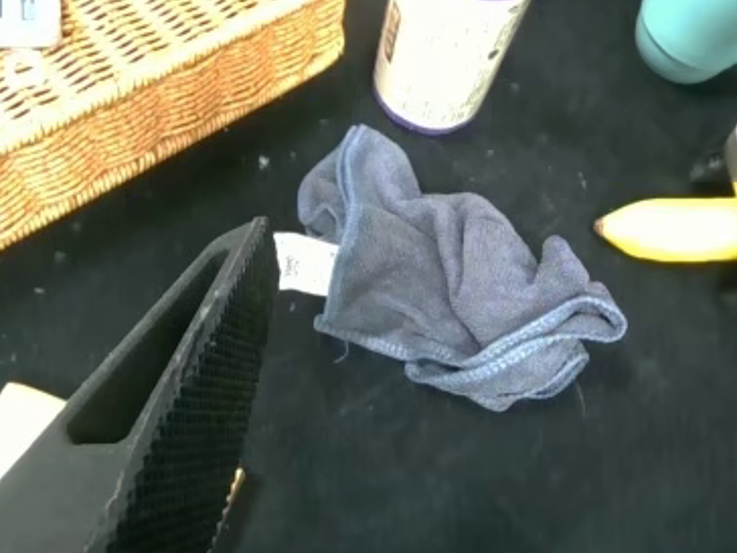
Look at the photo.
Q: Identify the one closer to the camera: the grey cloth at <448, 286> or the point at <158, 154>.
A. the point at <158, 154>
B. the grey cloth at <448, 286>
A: B
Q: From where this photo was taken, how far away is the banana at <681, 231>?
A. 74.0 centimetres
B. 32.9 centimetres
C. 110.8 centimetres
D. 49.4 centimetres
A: B
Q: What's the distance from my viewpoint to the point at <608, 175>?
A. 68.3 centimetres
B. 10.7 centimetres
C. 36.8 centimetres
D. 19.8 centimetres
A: C
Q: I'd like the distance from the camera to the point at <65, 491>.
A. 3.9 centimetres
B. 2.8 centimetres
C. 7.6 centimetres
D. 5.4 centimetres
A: C
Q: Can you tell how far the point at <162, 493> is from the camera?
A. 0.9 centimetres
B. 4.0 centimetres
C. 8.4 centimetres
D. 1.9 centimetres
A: C
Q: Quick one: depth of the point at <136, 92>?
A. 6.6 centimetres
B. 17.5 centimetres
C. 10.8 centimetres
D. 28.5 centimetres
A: D
